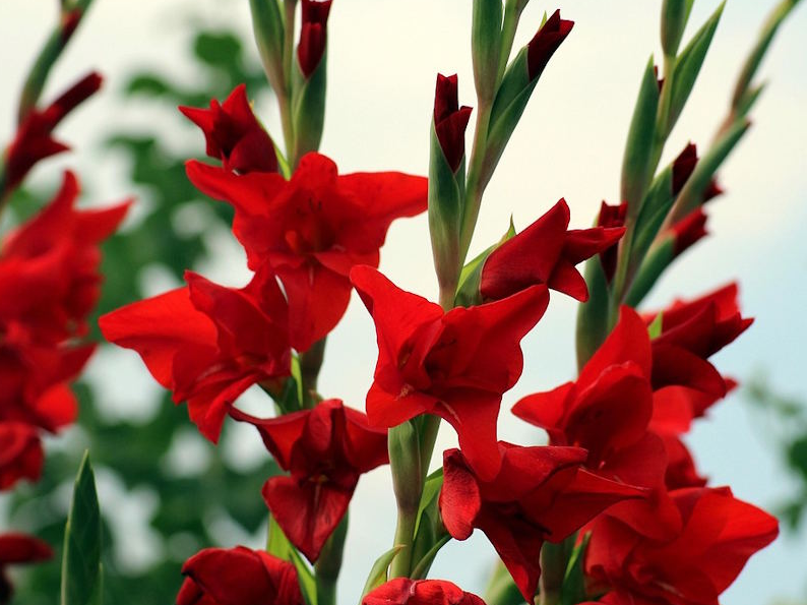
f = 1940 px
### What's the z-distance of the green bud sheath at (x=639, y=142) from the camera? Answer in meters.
0.642

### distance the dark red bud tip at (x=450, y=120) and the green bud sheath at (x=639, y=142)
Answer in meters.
0.100

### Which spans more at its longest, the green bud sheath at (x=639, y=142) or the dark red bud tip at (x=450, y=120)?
green bud sheath

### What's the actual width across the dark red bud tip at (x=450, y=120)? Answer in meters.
0.012

